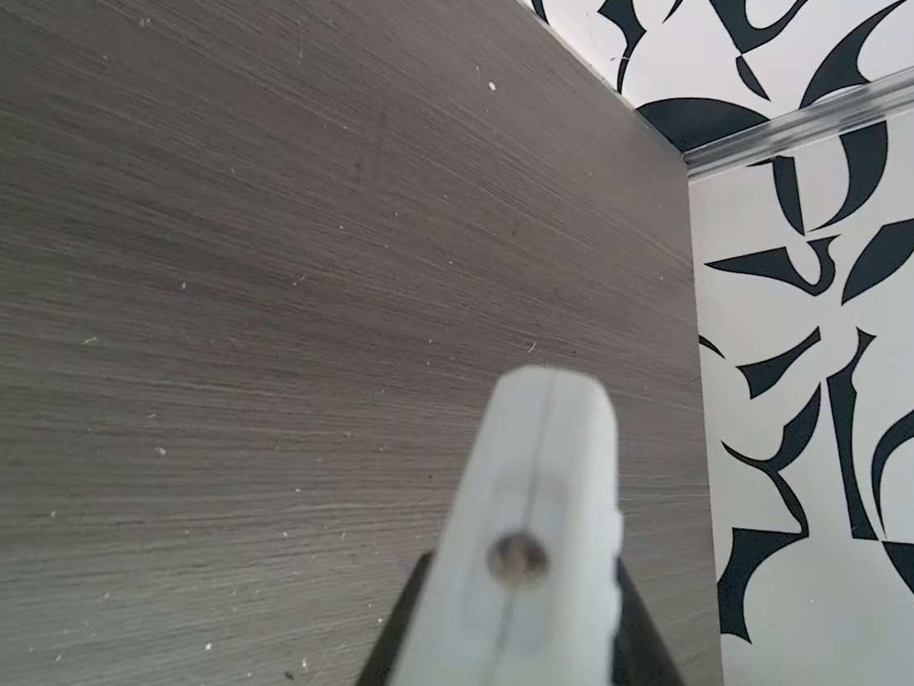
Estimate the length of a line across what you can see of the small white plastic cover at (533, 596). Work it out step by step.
True span ≈ 2.7 cm
Edge pixels: (429, 568), (617, 620)
Apparent span = √((617 − 429)² + (620 − 568)²) = 195 px
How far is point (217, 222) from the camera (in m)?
0.280
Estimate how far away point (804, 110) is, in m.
0.726
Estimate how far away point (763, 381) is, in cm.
69.8
